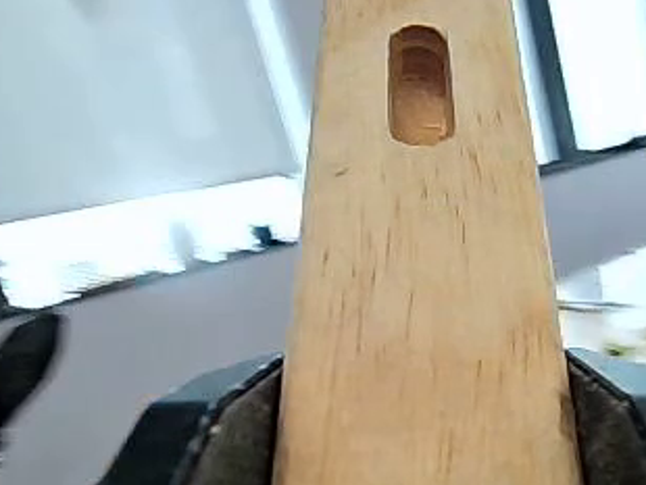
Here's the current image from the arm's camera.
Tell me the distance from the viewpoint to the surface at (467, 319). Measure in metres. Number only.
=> 0.088
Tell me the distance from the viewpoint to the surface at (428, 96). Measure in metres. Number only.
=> 0.118
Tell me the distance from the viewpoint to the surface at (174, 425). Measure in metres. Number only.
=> 0.070
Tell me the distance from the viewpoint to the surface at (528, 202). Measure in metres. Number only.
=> 0.098
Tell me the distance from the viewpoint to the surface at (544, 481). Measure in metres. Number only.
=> 0.072
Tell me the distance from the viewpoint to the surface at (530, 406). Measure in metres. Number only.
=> 0.079
